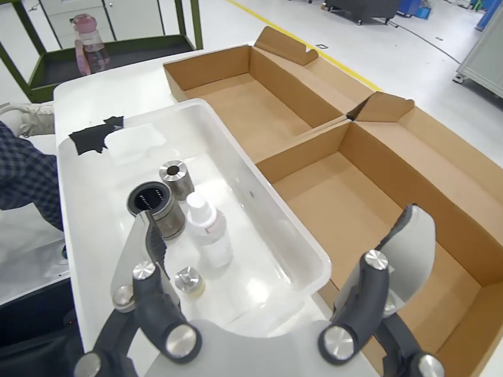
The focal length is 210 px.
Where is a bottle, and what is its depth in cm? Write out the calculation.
Location: (205, 221)
Edges: (190, 233), (226, 225)
Span in the image = sqrt((226 - 190)^2 + (233 - 225)^2) = 37 px
Real span: about 3.3 cm
Distance = focal length * real span / span in the image = 210 * 3.3 / 37 = 18.7 cm
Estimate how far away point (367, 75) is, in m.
1.999
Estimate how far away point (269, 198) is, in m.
0.233
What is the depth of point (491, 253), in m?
0.253
